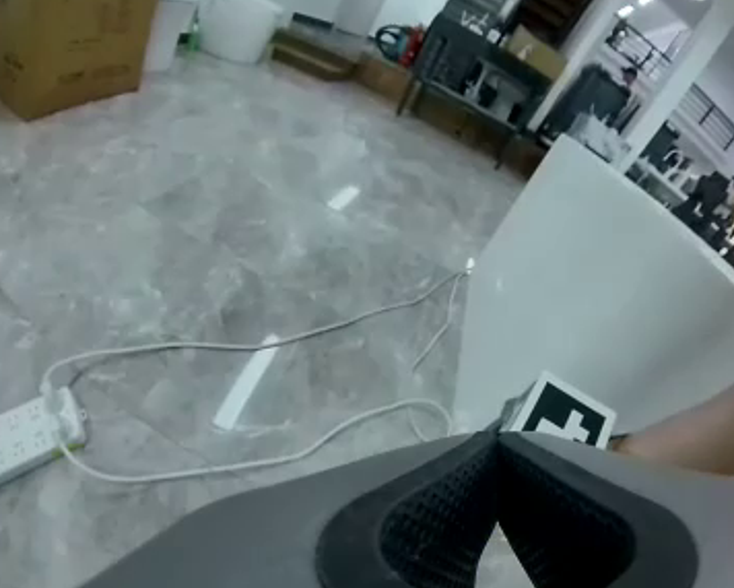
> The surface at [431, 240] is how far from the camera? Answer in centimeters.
115.8cm
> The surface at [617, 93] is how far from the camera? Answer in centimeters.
200.2cm
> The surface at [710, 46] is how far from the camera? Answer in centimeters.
117.7cm
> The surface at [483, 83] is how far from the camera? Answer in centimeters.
224.3cm
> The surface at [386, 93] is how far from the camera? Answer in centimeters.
274.5cm
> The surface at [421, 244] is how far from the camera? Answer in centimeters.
111.5cm
